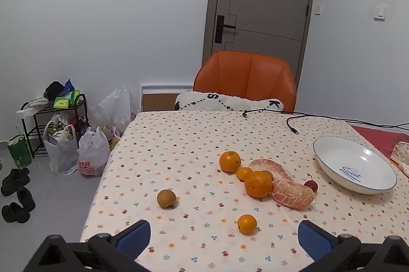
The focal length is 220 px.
Q1. Find the distance between the empty white bowl at x=381, y=175 and the orange chair at x=245, y=81. Measure in millimeters. Format: JSON
A1. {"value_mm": 793}

Q2. Could you tell me the width of the brown round fruit at x=167, y=198 (millimeters)? Format: JSON
A2. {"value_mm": 30}

Q3. distance from camera to the empty white bowl at x=381, y=175 (millimeters)? Format: JSON
A3. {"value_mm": 421}

